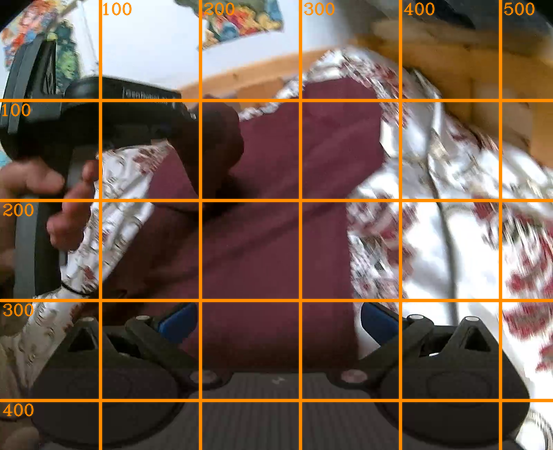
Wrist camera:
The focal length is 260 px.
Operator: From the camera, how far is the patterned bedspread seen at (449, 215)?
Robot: Somewhere near 16.9cm.
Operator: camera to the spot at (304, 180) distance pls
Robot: I'd say 32.9cm.
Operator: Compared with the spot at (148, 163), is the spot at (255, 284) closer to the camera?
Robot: yes
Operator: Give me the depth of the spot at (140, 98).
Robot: It's roughly 12.2cm from the lens.
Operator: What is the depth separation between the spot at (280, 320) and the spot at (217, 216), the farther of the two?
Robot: The gap is 14.2cm.
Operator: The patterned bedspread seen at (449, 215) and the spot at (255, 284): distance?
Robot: Roughly 18.5cm in a straight line.
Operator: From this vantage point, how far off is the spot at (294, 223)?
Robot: 29.0cm or so.
